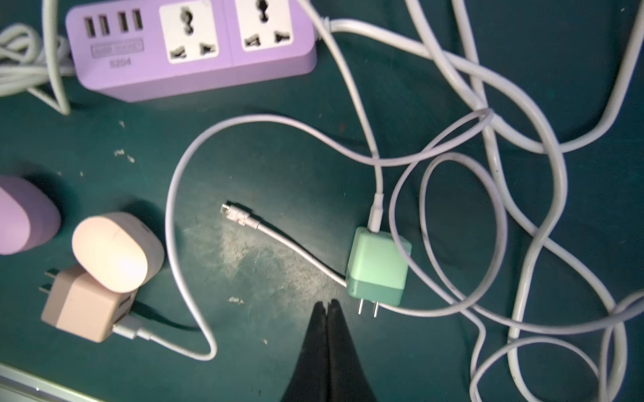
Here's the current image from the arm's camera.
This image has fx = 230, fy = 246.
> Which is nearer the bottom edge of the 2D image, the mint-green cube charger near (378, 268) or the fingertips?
The fingertips.
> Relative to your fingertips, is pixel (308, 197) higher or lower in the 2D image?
Higher.
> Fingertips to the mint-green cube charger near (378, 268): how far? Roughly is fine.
84 millimeters.
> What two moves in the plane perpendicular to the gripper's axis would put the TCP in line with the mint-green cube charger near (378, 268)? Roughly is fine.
Right: 41 millimeters; down: 38 millimeters.
